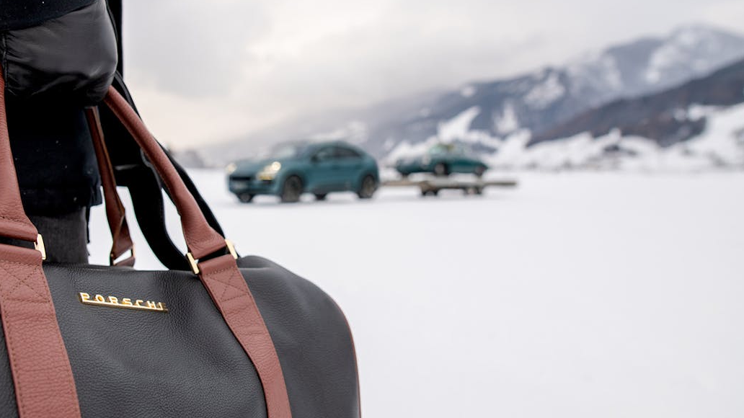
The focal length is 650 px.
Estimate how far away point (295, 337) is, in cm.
65.3
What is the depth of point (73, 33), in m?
0.569
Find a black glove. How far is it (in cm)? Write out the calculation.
Position in the image: (62, 58)
Edges: (3, 77), (116, 39)
Size in pixels = √((116 − 3)² + (77 − 39)²) = 119 px
True size ≈ 10.5 cm
Distance = focal length × true size ÷ size in pixels = 650 × 10.5 ÷ 119 = 57.4 cm
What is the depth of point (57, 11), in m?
0.550
